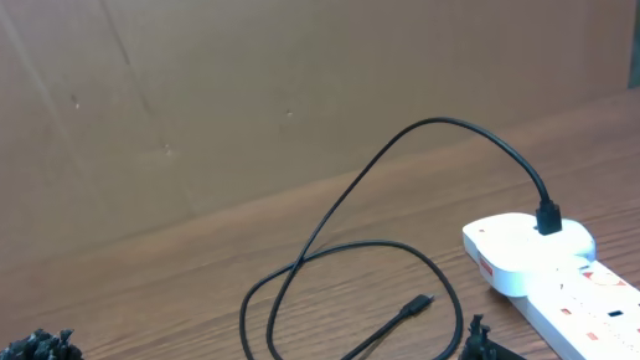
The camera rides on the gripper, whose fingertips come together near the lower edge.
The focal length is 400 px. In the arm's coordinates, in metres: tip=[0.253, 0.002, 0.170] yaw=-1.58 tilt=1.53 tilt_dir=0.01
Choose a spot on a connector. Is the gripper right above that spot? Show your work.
Connector: at (548, 212)
Going straight down, the gripper lands: below the image
Offset right in the image ≈ 0.167 m
Offset up in the image ≈ 0.178 m
Image right, in the arm's axes = (cos(yaw), sin(yaw)) = (cos(-1.58), sin(-1.58)) = (-0.009, -1.000)
Image up, in the arm's axes = (-sin(yaw), cos(yaw)) = (1.000, -0.009)
Move = offset right × image right + offset up × image up = 0.167 × (-0.009, -1.000) + 0.178 × (1.000, -0.009) = (0.176, -0.169) m
Goal = tip + move = (0.253, 0.002) + (0.176, -0.169) = (0.429, -0.167) m
Length of the move = √(0.176² + (-0.169)²) = 0.244 m
Lined up (within 0.02 m)? 0.244 ≥ 0.02, so no
